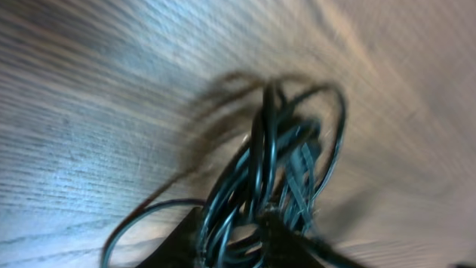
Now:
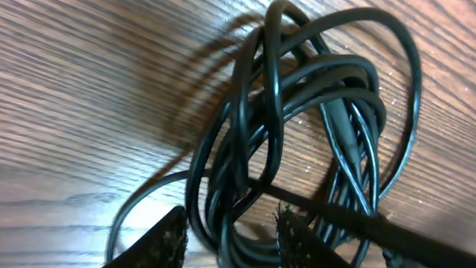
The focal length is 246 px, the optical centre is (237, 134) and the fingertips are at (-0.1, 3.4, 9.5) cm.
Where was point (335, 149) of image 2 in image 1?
[287, 172]
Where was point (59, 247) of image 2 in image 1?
out of view
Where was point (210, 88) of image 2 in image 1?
[200, 129]
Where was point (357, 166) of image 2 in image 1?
[300, 182]
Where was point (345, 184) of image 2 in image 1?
[292, 195]
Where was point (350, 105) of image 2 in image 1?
[302, 147]
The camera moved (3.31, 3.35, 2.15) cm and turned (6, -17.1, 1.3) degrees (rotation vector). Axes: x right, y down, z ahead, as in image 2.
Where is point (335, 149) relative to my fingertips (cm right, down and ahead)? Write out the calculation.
In image 1: (287, 172)
Lens distortion: small
Without the rotation = (287, 172) rotated by (-6, 17.1, -1.3) degrees = (375, 203)
Disparity in y = 203 - 149 = 54 px
Pixels from centre = 203 - 134 = 69 px
Depth = (focal length · move down - pixels from centre · move ahead) / disparity = (246 · 3.35 - 69 · 2.15) / 54 = (824.1 - 148.35) / 54 = 675.75 / 54 = 12.5 cm
Right of the camera = (x - centre x) · depth / focal length = (335 - 237) · 12.5 / 246 = 5.0 cm
Down from the camera = (y - centre y) · depth / focal length = (149 - 134) · 12.5 / 246 = 0.8 cm
From the fingertips = (right, down, depth) - fingertips = (5.0, 0.8, 12.5) - (-0.1, 3.4, 9.5) = (5.1, -2.6, 3.0) cm
Would closing now pinch that exact spot? no
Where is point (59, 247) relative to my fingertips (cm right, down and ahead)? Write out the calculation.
In image 1: out of view, so can't triangulate
Depth ≈ 12.5 cm
Right of the camera ≈ -9.1 cm
Down from the camera ≈ 5.9 cm
From the fingertips = (right, down, depth) - fingertips = (-9.1, 5.9, 12.5) - (-0.1, 3.4, 9.5) = (-9.0, 2.5, 3.0) cm
Would closing now pinch that exact spot? no
